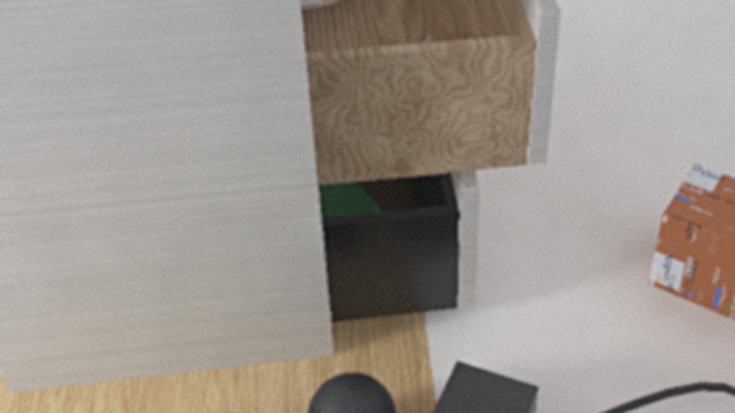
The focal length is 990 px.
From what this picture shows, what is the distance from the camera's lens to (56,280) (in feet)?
2.064

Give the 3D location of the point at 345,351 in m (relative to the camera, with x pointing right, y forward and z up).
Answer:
(-0.015, 0.708, -0.101)

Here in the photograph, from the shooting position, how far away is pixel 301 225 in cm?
61.7

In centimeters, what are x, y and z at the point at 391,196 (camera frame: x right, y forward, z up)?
(2.0, 80.0, 0.8)

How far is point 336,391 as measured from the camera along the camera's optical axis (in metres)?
0.615

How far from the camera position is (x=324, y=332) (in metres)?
0.687

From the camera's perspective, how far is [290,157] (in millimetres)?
579

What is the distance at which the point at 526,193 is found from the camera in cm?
81.9

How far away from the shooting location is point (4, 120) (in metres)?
0.544

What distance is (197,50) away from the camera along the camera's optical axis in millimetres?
524

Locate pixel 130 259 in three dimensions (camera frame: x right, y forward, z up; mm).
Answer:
(-145, 623, -32)

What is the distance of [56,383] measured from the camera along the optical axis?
69.5cm
